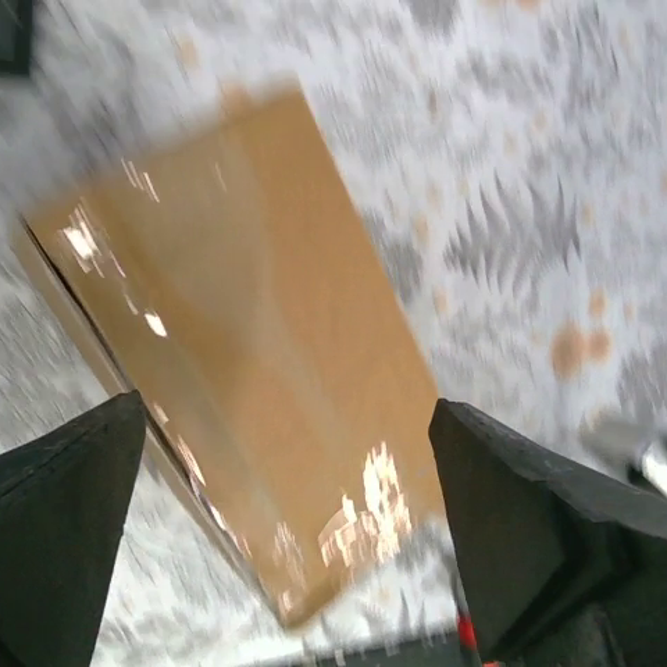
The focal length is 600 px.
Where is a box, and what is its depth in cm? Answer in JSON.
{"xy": [200, 260], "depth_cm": 21.1}
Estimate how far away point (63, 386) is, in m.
0.346
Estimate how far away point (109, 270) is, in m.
0.198
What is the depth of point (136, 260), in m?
0.201
